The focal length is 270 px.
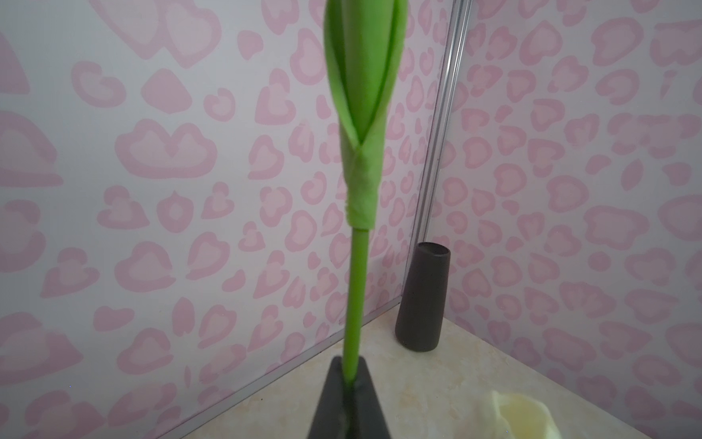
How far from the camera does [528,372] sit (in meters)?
0.573

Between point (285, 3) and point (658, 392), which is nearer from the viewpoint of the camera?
point (285, 3)

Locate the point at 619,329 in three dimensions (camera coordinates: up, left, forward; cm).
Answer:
(-20.1, -52.7, 53.6)

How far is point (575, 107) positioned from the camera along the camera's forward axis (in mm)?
538

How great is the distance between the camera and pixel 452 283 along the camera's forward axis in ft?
2.480

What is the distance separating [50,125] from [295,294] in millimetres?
387

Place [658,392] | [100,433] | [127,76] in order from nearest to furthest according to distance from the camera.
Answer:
[127,76] → [100,433] → [658,392]

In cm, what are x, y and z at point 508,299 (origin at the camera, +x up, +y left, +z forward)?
(-18.3, -38.6, 66.4)

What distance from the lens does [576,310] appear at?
1.895ft

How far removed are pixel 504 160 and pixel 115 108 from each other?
0.702 meters

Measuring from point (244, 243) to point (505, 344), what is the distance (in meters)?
0.667

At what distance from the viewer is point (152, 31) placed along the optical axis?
0.279m

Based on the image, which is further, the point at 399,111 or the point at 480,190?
the point at 480,190

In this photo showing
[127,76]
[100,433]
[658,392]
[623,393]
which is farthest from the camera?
[623,393]

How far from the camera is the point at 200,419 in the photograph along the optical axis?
409mm

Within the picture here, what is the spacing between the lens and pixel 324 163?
48.6 cm

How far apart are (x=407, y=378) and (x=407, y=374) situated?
0.011m

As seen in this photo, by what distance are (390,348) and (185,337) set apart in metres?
0.397

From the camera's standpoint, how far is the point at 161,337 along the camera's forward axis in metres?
0.356

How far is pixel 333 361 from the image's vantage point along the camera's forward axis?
0.090m

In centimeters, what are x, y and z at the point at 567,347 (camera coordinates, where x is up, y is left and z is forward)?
(-26.3, -47.4, 59.6)

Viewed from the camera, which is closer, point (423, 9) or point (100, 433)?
point (100, 433)

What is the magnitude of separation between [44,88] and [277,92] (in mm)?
238
